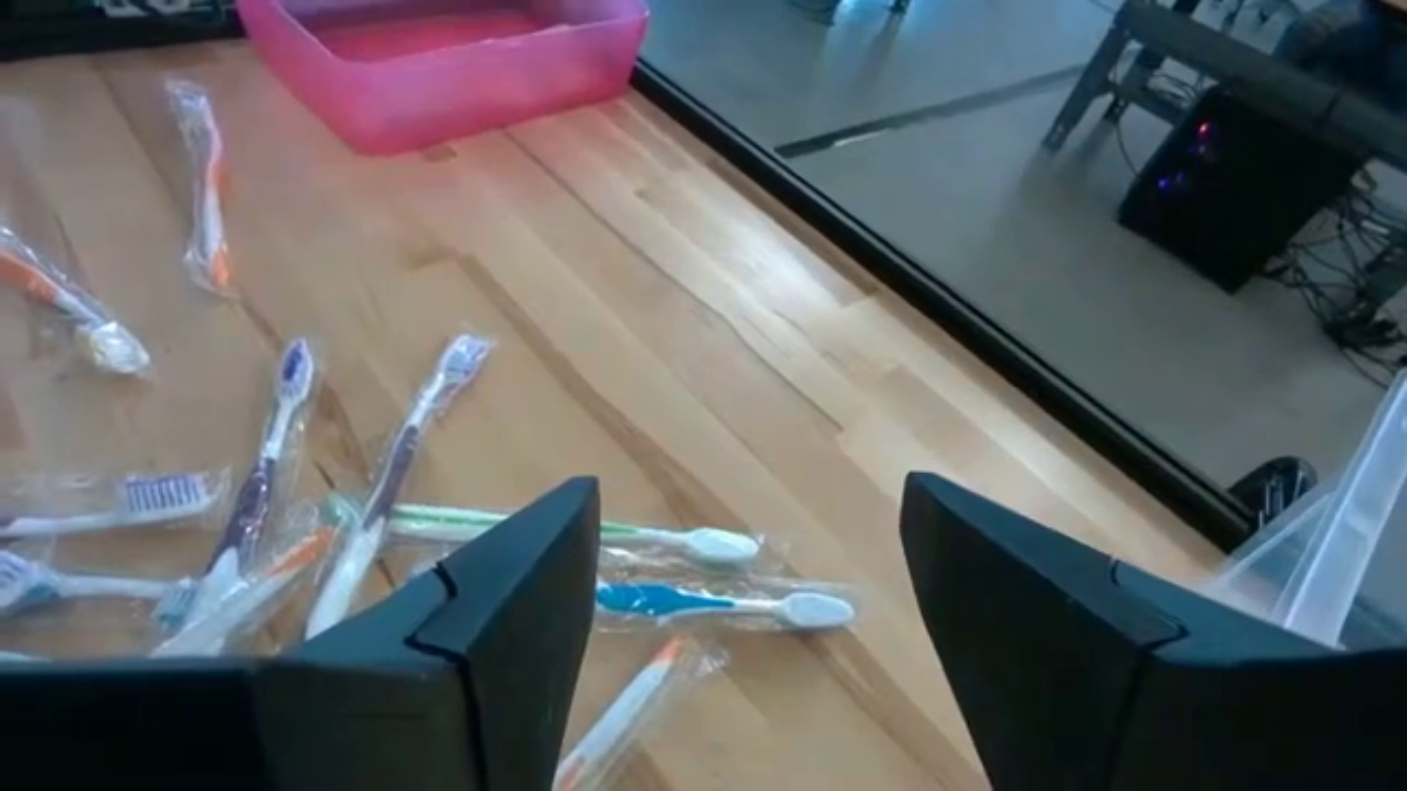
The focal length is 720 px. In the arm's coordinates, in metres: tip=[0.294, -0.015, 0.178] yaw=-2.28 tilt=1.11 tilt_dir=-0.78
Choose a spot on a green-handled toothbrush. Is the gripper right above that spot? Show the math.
Green-handled toothbrush: pixel (431, 524)
Spot straight below the gripper: below the image
Error right in the image ≈ -0.099 m
Error up in the image ≈ 0.103 m
Image right, in the arm's axes = (cos(yaw), sin(yaw)) = (cos(-2.28), sin(-2.28)) = (-0.651, -0.759)
Image up, in the arm's axes = (-sin(yaw), cos(yaw)) = (0.759, -0.651)
Move = error right * image right + error up * image up = -0.099 * (-0.651, -0.759) + 0.103 * (0.759, -0.651) = (0.143, 0.008) m
Goal = tip + move = (0.294, -0.015) + (0.143, 0.008) = (0.437, -0.007) m
Length of the move = sqrt(0.143^2 + 0.008^2) = 0.143 m
Lined up (within 0.02 m)? 0.143 >= 0.02, so no
